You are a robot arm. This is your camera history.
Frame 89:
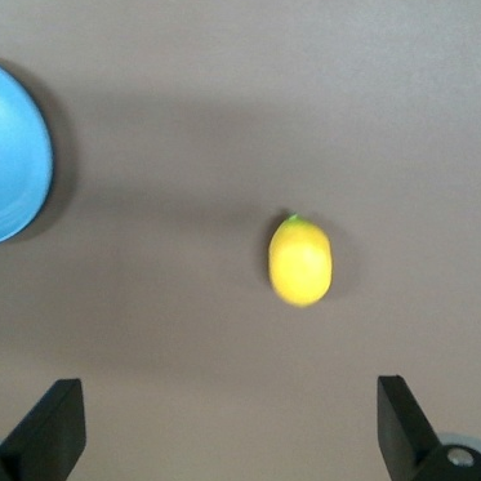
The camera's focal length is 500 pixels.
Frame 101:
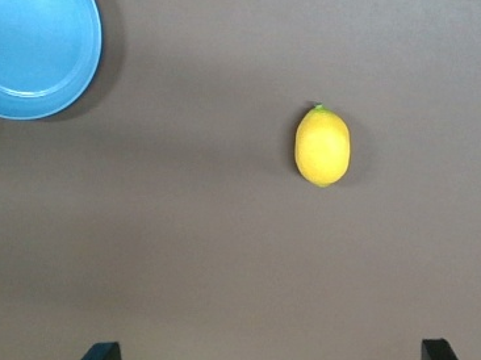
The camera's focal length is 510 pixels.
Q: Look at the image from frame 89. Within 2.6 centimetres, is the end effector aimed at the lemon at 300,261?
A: no
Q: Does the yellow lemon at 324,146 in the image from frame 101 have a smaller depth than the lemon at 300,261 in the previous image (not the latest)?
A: no
